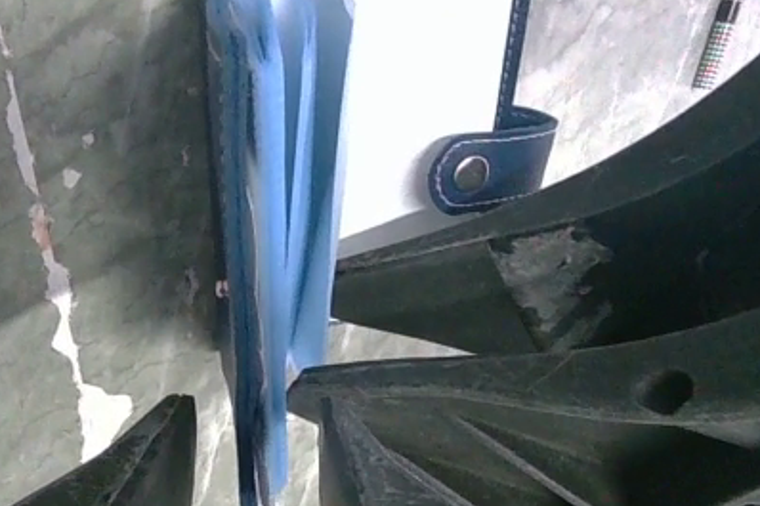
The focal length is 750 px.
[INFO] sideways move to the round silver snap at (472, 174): 4.5 centimeters to the right
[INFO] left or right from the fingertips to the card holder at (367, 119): right
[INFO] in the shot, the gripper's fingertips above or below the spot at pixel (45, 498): above
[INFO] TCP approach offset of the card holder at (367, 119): 7.0 centimeters
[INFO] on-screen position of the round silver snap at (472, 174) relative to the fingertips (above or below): above
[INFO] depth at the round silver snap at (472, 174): 18.8 centimeters
